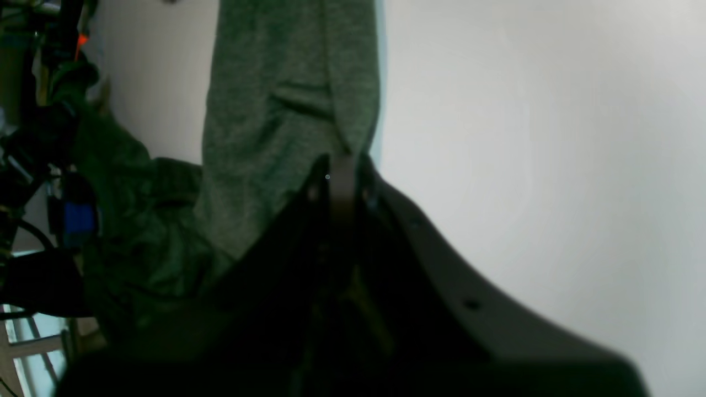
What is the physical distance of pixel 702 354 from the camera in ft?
0.250

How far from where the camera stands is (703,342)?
0.249ft
